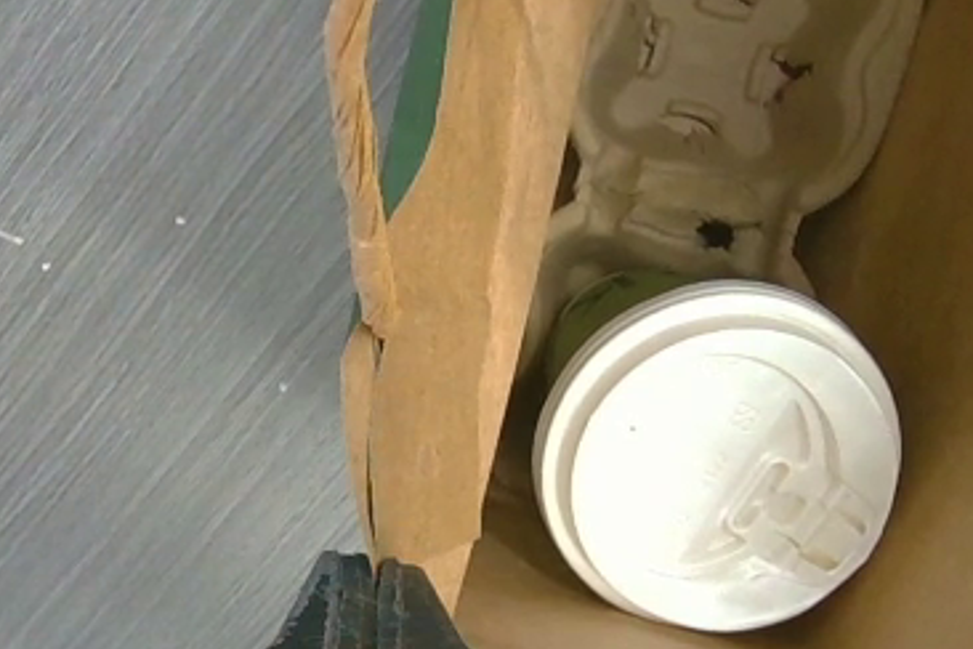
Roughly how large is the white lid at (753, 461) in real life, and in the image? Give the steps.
True size: about 9.0 cm
Opposite edges: (542, 413), (892, 494)
Apparent size = sqrt((892 - 542)^2 + (494 - 413)^2) = 359 px
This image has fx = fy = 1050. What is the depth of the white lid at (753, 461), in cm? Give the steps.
Depth = focal length * true size / apparent size = 1050 * 9.0 / 359 = 26.3 cm
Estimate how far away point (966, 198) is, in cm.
26.9
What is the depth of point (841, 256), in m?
0.329
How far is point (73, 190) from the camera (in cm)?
39.3
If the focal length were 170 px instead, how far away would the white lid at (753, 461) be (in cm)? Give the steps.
Depth = focal length * true size / apparent size = 170 * 9.0 / 359 = 4.3 cm
